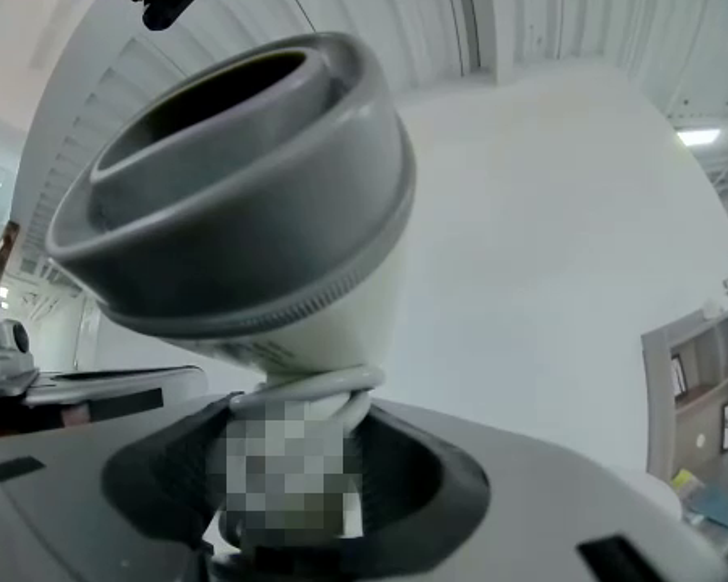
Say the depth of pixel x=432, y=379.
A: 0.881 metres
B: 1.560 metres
A: 0.881 metres

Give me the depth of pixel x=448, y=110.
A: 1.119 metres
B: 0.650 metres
A: 1.119 metres

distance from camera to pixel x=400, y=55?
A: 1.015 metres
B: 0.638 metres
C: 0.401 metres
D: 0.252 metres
A: 1.015 metres

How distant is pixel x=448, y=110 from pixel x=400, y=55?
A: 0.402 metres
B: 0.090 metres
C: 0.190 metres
A: 0.402 metres

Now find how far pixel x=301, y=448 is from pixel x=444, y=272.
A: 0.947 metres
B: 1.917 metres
A: 0.947 metres

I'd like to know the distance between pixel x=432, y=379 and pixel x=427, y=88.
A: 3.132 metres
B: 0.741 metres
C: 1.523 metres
C: 1.523 metres

